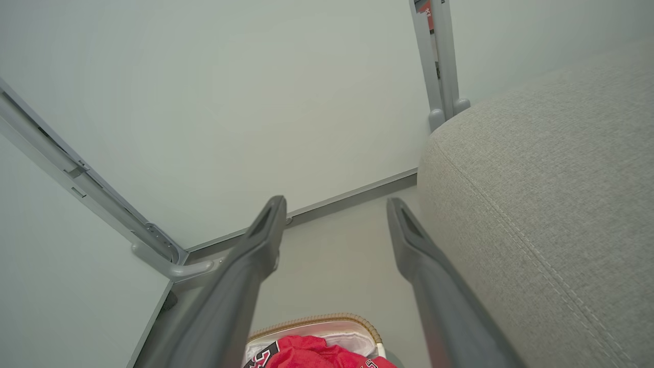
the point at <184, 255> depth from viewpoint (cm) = 96.4
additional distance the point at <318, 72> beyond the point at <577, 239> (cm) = 41.7
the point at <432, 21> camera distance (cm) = 55.9
